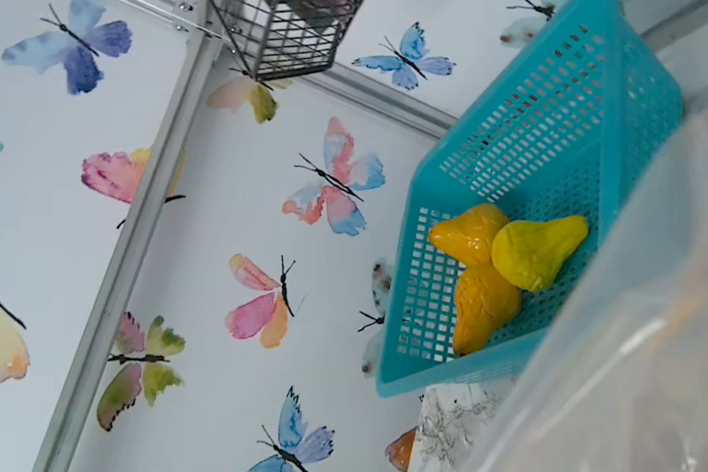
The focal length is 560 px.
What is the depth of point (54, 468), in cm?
60.5
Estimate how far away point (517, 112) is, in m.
0.54
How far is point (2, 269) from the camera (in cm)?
63.0
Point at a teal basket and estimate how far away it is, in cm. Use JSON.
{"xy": [563, 133], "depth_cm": 53.4}
